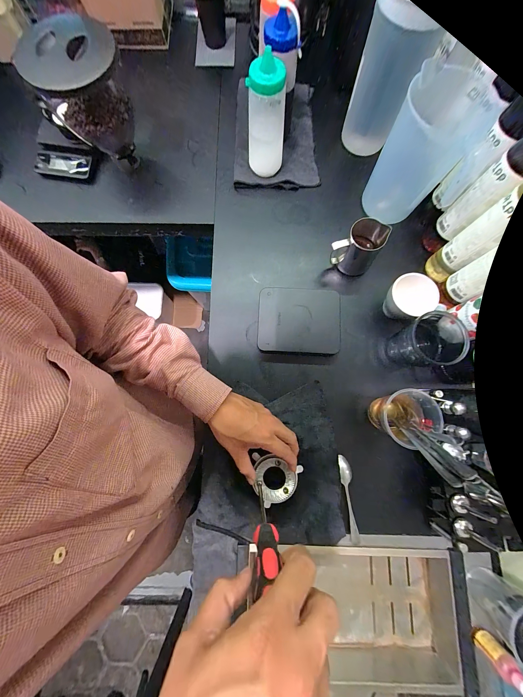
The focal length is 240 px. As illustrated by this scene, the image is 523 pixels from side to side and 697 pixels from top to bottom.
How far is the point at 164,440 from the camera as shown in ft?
1.187

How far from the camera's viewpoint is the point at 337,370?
48.1 centimetres

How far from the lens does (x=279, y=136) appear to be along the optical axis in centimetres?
45.1

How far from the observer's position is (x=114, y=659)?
124.7 cm

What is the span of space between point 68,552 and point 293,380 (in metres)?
0.370

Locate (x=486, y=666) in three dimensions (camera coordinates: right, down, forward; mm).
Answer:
(359, 509, 389)

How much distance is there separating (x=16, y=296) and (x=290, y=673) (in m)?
0.307

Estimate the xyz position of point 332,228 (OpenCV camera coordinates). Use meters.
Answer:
(0.160, -0.270, 0.548)

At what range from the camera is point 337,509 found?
0.422 metres

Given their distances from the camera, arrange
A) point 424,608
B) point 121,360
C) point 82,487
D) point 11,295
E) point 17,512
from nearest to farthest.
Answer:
1. point 17,512
2. point 11,295
3. point 82,487
4. point 121,360
5. point 424,608

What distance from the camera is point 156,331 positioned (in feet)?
1.167

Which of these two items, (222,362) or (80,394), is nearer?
(80,394)

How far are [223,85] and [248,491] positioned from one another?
0.977 metres

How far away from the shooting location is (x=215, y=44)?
0.628 meters

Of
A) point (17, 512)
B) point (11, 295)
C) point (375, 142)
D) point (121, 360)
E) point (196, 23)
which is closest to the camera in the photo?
point (17, 512)

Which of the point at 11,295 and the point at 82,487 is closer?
the point at 11,295

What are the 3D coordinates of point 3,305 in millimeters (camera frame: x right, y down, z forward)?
(-197, -33, 186)

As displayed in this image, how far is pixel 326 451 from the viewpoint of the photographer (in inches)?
17.54

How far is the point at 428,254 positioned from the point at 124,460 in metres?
0.670

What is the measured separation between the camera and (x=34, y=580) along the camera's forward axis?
0.182m

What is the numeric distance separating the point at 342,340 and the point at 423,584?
0.464m

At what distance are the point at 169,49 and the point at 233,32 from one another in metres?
0.173
